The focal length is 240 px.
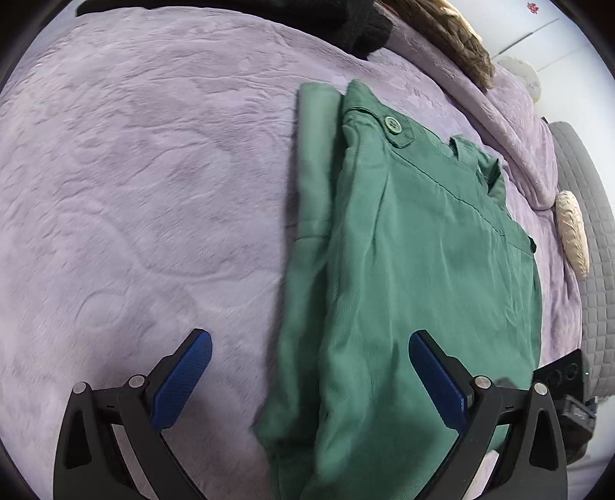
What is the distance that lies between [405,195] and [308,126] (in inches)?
2.99

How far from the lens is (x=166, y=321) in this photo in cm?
8.6

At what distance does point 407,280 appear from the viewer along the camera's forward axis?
13.2 centimetres

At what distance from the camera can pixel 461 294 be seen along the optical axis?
15.7 cm

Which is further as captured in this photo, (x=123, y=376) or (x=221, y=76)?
(x=221, y=76)

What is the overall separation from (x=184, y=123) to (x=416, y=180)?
15.4 centimetres

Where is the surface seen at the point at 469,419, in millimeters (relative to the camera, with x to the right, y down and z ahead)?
(50, 50, 48)

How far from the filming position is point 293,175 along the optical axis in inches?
5.00

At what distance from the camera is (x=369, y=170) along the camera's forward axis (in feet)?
0.37

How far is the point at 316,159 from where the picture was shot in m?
0.12

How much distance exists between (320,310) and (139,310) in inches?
3.12

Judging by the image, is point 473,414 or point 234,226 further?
point 234,226

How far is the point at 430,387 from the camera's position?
7.9 centimetres

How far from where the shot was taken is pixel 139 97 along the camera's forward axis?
8.9 centimetres

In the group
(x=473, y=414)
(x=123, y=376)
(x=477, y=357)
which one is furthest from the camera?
(x=477, y=357)

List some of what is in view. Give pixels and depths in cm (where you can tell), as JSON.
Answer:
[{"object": "folded green garment", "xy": [415, 269], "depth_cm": 13.7}, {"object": "black folded garment", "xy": [361, 27]}, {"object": "cream cushion", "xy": [572, 234]}]

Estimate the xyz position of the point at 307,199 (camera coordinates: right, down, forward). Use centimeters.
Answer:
(-0.1, -2.9, 11.0)

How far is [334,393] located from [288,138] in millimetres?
135
